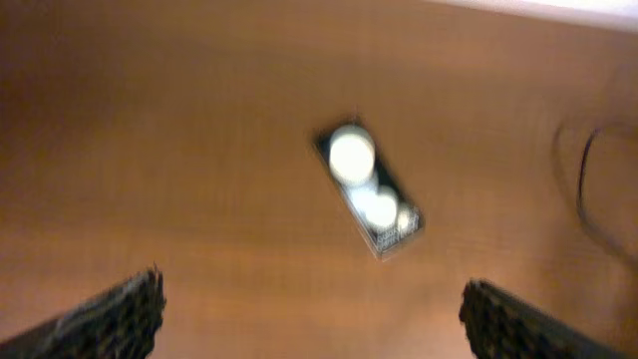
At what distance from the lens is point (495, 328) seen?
8.2 cm

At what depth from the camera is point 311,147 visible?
40.3cm

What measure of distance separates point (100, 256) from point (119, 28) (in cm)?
29.2

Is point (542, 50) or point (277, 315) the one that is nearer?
point (277, 315)

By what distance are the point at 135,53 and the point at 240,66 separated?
13.4cm

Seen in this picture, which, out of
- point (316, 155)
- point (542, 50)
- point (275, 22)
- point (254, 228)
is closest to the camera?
point (254, 228)

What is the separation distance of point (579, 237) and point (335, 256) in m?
0.322

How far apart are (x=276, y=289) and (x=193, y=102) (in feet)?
0.810

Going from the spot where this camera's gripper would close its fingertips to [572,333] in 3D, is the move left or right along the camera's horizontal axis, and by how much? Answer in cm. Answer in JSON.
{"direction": "right", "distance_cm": 5.1}

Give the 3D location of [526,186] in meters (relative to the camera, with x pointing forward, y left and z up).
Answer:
(0.426, -0.275, -0.009)

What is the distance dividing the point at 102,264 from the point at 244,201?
15.8 cm

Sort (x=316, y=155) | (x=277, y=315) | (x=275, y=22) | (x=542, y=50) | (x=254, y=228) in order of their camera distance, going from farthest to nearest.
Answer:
(x=542, y=50) > (x=275, y=22) > (x=316, y=155) > (x=254, y=228) > (x=277, y=315)

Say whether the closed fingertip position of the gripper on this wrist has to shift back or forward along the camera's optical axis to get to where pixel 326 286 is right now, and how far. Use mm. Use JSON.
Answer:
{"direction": "forward", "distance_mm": 260}

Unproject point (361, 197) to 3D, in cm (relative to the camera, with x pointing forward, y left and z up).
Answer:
(38.9, -5.0, -2.1)

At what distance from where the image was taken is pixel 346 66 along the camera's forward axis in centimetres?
44.6

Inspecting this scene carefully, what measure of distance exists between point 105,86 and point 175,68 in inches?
3.38

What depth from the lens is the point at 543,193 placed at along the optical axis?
42.6 cm

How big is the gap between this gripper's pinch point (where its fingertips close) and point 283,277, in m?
0.270

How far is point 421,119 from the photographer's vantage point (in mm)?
436

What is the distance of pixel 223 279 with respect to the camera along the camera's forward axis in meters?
0.344

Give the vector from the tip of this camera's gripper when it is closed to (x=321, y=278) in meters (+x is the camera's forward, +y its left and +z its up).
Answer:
(0.262, -0.003, -0.075)

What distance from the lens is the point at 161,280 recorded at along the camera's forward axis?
33.6 cm

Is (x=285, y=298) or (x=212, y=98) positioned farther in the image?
(x=212, y=98)

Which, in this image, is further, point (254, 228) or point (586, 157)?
point (586, 157)

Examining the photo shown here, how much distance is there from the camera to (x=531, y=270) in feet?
1.285

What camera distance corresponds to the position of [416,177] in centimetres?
40.9

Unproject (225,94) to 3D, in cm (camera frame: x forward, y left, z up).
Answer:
(41.0, 11.9, 10.9)
